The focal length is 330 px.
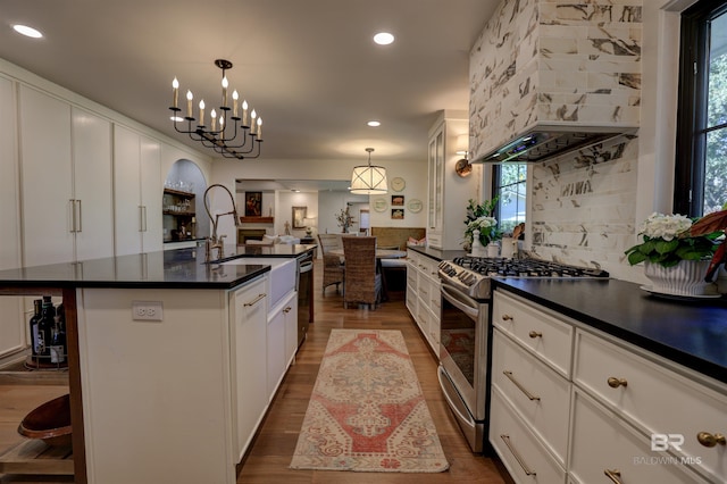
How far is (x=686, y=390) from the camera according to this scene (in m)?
0.70

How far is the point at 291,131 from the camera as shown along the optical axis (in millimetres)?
4766

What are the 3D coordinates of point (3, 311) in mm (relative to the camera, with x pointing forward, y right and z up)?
(2805, -3027, -588)

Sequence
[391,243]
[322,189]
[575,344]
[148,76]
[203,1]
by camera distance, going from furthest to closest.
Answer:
[322,189] > [391,243] > [148,76] > [203,1] > [575,344]

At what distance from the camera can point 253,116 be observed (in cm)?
276

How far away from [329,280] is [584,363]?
4.36 metres

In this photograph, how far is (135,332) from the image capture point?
140 cm

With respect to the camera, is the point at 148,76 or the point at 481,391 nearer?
the point at 481,391

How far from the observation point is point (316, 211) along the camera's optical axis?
12.8m

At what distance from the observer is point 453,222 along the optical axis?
148 inches

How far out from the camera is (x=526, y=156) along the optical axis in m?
2.28

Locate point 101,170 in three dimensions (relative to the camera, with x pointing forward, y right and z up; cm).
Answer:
(385, -303, 82)

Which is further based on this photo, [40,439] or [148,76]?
[148,76]

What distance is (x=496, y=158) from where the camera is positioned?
7.93ft

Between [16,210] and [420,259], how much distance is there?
146 inches

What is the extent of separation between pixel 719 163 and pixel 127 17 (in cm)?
327

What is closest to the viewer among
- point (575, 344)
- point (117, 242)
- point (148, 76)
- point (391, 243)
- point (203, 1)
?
point (575, 344)

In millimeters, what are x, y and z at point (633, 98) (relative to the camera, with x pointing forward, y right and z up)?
(1576, 1277, 680)

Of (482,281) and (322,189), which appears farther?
(322,189)

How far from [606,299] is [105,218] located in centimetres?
480

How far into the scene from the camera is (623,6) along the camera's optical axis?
1.58 meters

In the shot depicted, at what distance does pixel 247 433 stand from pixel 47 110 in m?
3.64

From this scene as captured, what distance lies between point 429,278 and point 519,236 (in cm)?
84
